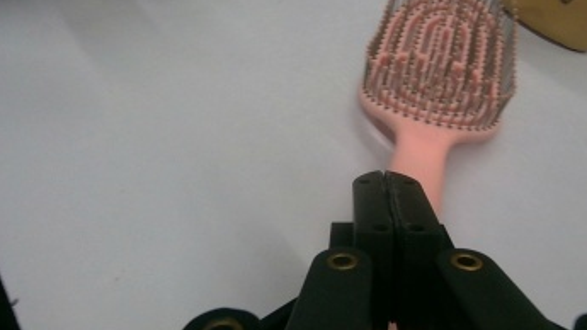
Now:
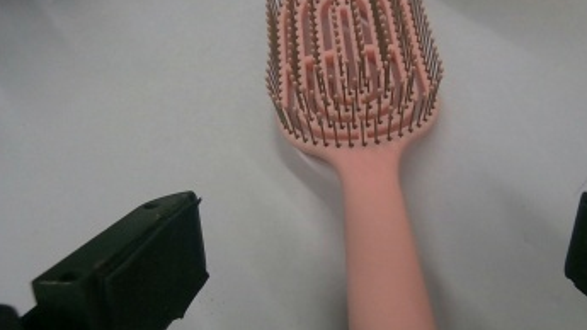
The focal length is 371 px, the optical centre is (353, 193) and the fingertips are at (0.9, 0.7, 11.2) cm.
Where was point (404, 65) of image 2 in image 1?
[481, 87]
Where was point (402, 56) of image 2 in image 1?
[482, 81]
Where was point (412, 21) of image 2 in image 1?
[500, 61]
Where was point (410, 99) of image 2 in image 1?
[477, 111]
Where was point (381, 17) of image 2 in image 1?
[477, 48]
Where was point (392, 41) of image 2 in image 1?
[478, 67]
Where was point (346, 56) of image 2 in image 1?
[435, 63]
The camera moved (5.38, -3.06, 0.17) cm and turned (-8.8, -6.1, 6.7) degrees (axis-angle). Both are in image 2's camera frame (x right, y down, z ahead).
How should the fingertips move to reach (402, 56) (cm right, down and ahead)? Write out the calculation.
Same point in image 1: (482, 81)
Lens distortion: small
Corrected for the turn = (482, 81) rotated by (8.8, 6.1, -6.7) degrees = (519, -10)
Shift in x = 519 - 402 = 117 px
Pixels from centre = 519 - 353 = 166 px
Depth = (focal length * move right - pixels from centre * move ahead) / shift = (371 * 5.38 - 166 * 0.17) / 117 = (1995.98 - 28.22) / 117 = 1967.76 / 117 = 16.8 cm
Right of the camera = (x - centre x) * depth / focal length = (402 - 353) * 16.8 / 371 = 2.2 cm
Down from the camera = (y - centre y) * depth / focal length = (56 - 193) * 16.8 / 371 = -6.2 cm
From the fingertips = (right, down, depth) - fingertips = (2.2, -6.2, 16.8) - (0.9, 0.7, 11.2) = (1.3, -6.9, 5.6) cm
Between the fingers? no
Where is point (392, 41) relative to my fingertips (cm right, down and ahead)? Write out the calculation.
Same point in image 1: (478, 67)
Lens distortion: small
Corrected for the turn = (478, 67) rotated by (8.8, 6.1, -6.7) degrees = (514, -26)
Shift in x = 514 - 392 = 122 px
Pixels from centre = 514 - 353 = 161 px
Depth = (focal length * move right - pixels from centre * move ahead) / shift = (371 * 5.38 - 161 * 0.17) / 122 = (1995.98 - 27.37) / 122 = 1968.61 / 122 = 16.1 cm
Right of the camera = (x - centre x) * depth / focal length = (392 - 353) * 16.1 / 371 = 1.7 cm
Down from the camera = (y - centre y) * depth / focal length = (41 - 193) * 16.1 / 371 = -6.6 cm
From the fingertips = (right, down, depth) - fingertips = (1.7, -6.6, 16.1) - (0.9, 0.7, 11.2) = (0.8, -7.3, 4.9) cm
Between the fingers? no
